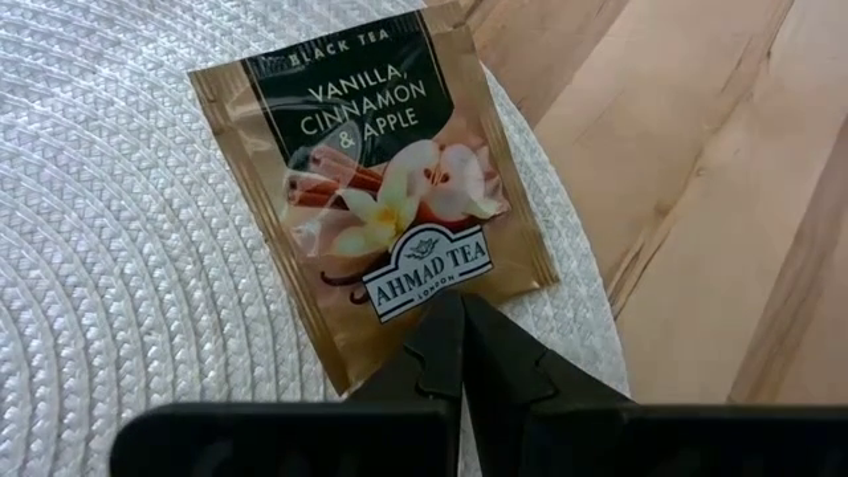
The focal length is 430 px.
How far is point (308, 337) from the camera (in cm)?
10.2
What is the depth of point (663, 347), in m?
0.11
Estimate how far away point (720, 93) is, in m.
0.14
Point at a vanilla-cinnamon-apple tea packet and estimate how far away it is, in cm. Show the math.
Position in the image: (351, 114)
Edges: (264, 233), (501, 129)
Size in pixels = sqrt((501 - 264)^2 + (233 - 129)^2) = 259 px
Actual size ≈ 6.6 cm
Depth = focal length * actual size / size in pixels = 430 * 6.6 / 259 = 11.0 cm
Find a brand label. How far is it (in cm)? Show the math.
Position in the image: (440, 257)
Edges: (367, 291), (483, 233)
Size in pixels = sqrt((483 - 367)^2 + (291 - 233)^2) = 130 px
Actual size ≈ 3.3 cm
Depth = focal length * actual size / size in pixels = 430 * 3.3 / 130 = 10.9 cm
